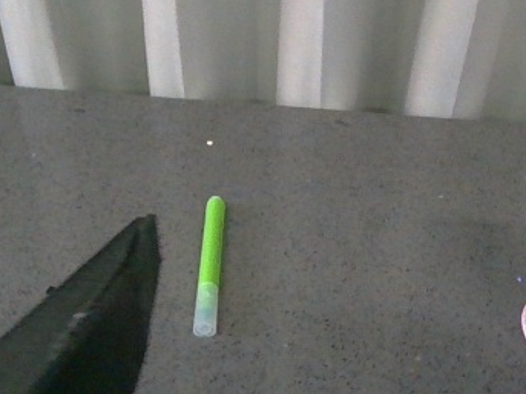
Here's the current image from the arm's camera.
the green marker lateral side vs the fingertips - left
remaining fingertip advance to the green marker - 24 cm
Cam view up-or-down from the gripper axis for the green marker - down
